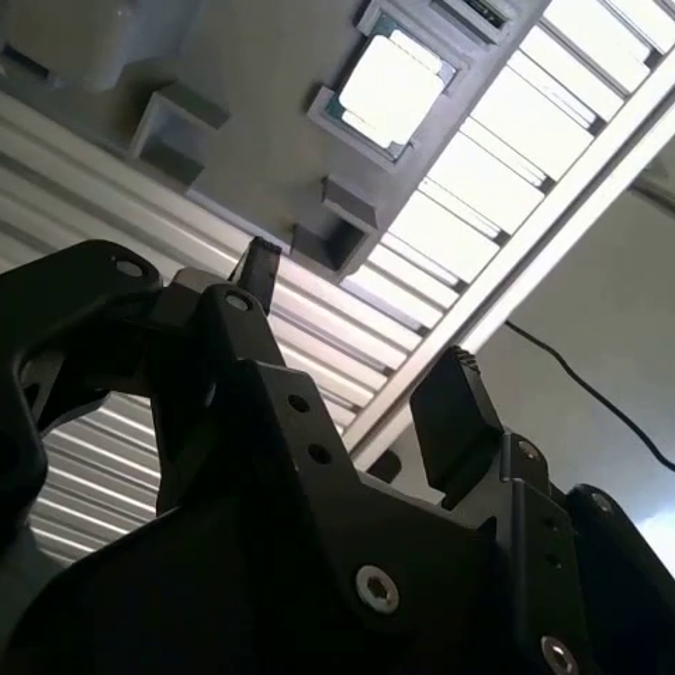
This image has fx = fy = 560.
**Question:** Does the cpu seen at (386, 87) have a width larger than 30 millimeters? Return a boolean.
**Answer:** True

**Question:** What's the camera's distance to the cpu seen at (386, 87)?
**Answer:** 10.9 inches

